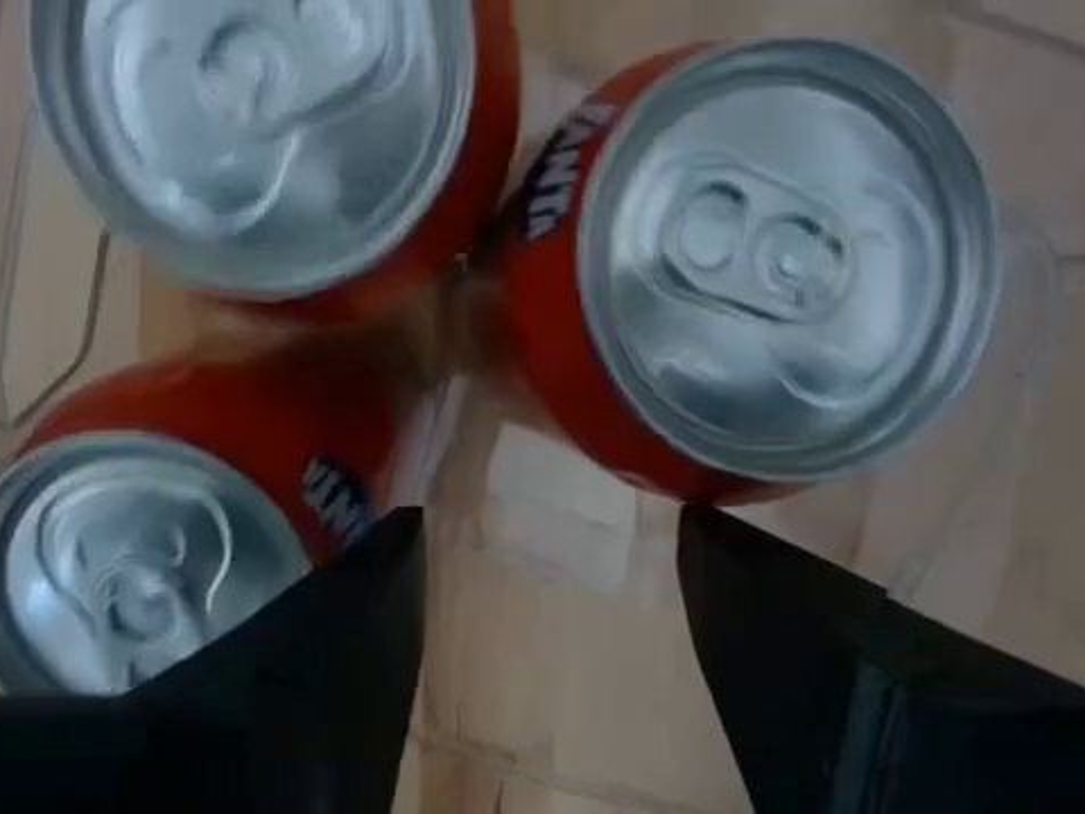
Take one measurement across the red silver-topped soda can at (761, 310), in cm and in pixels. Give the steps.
Physical span ≈ 5.4 cm
Edge pixels: (681, 51), (813, 479)
Apparent span = √((813 - 681)² + (479 - 51)²) = 448 px
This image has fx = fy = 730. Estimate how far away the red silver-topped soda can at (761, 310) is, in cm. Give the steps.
Depth = focal length · physical span / apparent span = 730 · 5.4 / 448 = 8.8 cm
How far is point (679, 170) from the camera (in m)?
0.09
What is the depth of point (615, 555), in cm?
24.1
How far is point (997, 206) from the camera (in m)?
0.21
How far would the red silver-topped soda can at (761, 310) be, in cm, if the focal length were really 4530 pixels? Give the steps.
Depth = focal length · physical span / apparent span = 4530 · 5.4 / 448 = 54.6 cm
